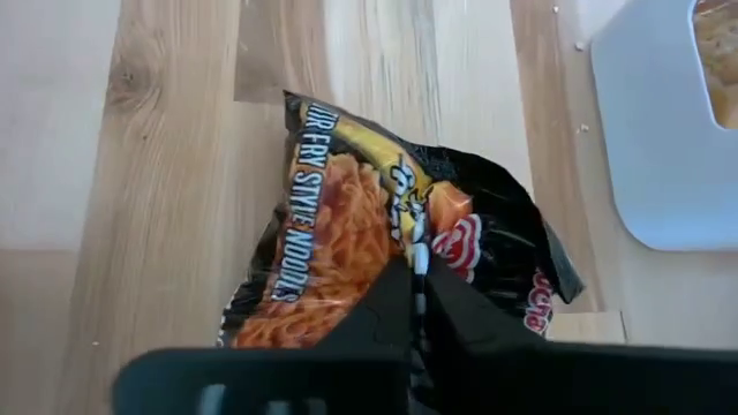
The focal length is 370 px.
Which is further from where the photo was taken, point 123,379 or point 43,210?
point 43,210

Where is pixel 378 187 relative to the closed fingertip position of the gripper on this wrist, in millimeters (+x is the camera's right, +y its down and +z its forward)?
(-10, -25, -3)

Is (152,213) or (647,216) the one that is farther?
(647,216)

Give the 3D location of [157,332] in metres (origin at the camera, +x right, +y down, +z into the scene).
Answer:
(-0.061, 0.035, 0.104)

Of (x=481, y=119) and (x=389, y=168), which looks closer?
(x=389, y=168)

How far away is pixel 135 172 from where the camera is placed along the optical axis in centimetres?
10.8

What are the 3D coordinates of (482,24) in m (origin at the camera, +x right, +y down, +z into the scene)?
(0.042, -0.073, 0.148)

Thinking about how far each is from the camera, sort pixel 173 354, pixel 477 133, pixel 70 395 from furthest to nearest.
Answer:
1. pixel 477 133
2. pixel 70 395
3. pixel 173 354

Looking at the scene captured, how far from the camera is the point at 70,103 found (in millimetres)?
107

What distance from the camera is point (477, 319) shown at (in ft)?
0.22

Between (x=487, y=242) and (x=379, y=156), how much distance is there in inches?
1.55

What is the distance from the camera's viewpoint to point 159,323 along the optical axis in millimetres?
104

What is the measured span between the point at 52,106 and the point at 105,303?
0.06 meters

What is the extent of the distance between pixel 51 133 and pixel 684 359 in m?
0.14

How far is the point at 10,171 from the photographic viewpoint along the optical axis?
10.1 cm

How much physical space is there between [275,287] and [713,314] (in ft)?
0.57

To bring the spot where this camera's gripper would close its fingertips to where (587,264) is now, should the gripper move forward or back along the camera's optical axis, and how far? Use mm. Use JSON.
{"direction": "forward", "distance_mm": 32}

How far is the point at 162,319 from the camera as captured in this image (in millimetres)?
105

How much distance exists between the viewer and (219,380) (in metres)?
0.04

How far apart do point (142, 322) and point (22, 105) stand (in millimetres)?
69

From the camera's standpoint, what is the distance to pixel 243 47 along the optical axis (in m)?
0.12

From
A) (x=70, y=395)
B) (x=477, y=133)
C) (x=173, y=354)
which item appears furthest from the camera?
(x=477, y=133)

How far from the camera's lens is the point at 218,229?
0.366 ft

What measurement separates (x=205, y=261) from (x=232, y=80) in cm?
5.7

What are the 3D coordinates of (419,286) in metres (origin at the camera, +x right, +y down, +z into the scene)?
(0.010, 0.019, 0.092)

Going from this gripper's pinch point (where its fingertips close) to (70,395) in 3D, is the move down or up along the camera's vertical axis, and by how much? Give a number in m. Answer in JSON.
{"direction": "down", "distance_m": 0.030}

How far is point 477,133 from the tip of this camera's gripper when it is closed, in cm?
6.1
